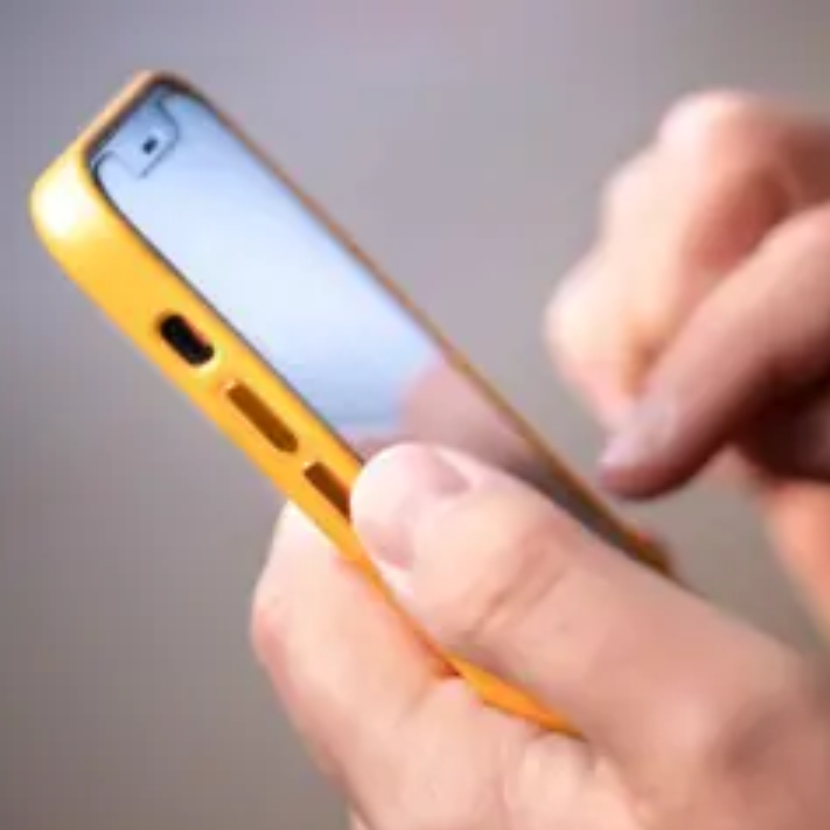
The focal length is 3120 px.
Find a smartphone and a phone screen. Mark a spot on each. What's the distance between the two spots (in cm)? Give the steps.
Smartphone: pixel (278, 320), depth: about 52.3 cm
Phone screen: pixel (306, 292), depth: about 53.9 cm
Difference across the image: about 0.6 cm
Depth difference = 53.9 - 52.3 = 1.6 cm
Distance = sqrt(difference across the image^2 + depth difference^2) = sqrt(0.6^2 + 1.6^2) = 1.7 cm
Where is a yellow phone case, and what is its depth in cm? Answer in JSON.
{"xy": [236, 362], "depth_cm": 50.1}
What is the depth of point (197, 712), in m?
0.79
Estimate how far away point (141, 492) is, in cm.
78.4
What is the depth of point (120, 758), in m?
0.78
